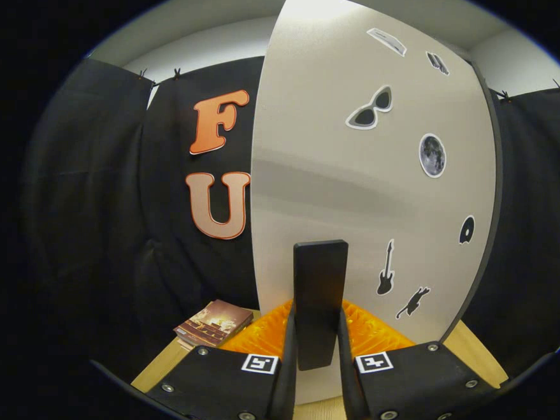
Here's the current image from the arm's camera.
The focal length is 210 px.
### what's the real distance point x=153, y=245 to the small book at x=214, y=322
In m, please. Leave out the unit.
0.534

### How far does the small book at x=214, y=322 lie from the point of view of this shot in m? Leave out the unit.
0.548

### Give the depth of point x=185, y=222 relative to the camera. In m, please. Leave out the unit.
0.831

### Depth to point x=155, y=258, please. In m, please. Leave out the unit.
0.854

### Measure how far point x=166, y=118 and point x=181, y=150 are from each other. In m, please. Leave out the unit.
0.255

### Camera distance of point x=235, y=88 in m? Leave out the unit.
0.738

